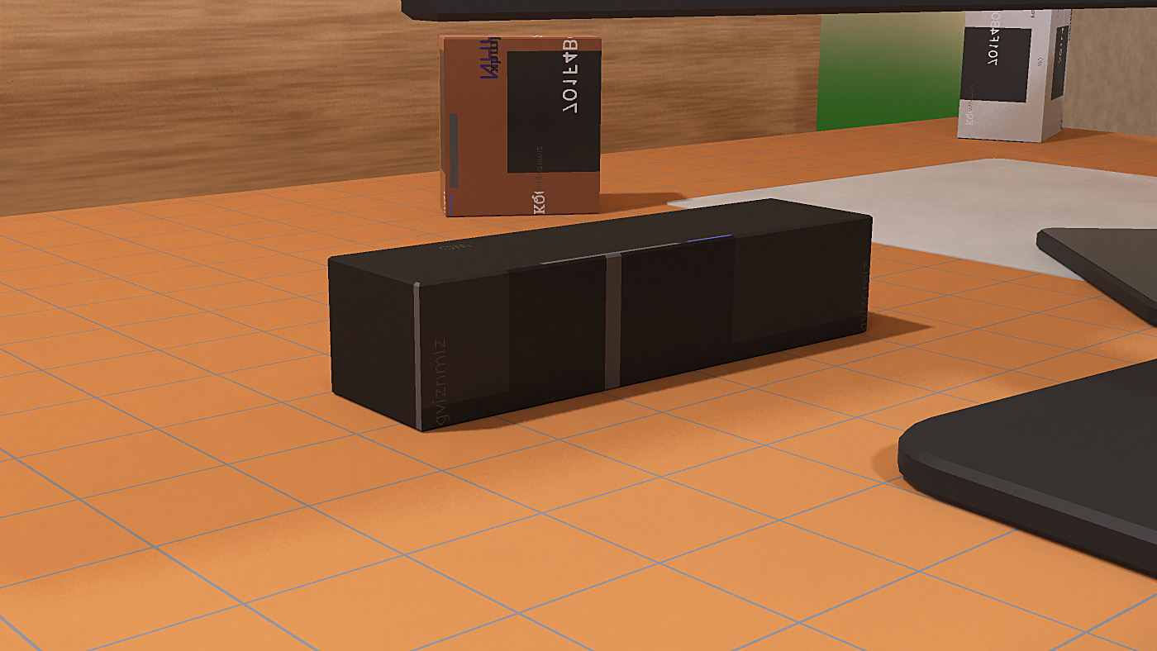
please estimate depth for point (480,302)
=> 0.401 m
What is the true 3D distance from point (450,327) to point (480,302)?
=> 0.011 m
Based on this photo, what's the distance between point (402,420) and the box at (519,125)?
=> 0.343 m
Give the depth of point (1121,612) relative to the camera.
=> 0.291 m
